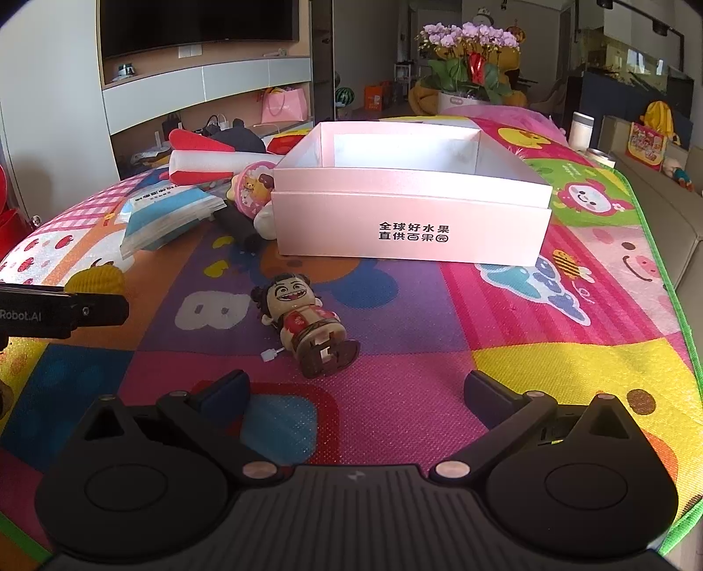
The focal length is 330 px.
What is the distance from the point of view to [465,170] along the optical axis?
0.374m

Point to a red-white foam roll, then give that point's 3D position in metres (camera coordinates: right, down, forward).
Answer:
(206, 165), at (-0.140, -0.123, 0.267)

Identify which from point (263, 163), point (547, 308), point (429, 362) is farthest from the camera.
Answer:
point (263, 163)

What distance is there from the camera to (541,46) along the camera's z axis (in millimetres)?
3319

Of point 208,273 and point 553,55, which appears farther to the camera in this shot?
point 553,55

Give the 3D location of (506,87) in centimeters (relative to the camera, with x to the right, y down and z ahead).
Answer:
(60.5, -84.4, 102.1)

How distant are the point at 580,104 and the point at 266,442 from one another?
2.453 meters

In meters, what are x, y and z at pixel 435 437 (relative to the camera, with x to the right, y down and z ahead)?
(0.035, 0.063, 0.134)

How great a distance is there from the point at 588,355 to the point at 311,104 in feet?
8.565

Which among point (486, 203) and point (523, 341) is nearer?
point (523, 341)

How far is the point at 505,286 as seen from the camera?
0.217 metres

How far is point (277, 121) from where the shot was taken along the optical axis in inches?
83.05

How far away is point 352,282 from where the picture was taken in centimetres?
22.3

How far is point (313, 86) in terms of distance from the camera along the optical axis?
2.169 m

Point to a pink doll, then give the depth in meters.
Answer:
(252, 193), 0.274 meters

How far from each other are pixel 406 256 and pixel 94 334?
0.241 m

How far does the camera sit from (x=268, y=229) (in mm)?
253

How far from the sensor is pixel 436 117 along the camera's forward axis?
24.30 inches

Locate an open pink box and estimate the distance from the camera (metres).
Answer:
(410, 215), 0.220 metres

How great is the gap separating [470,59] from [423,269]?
1.227m
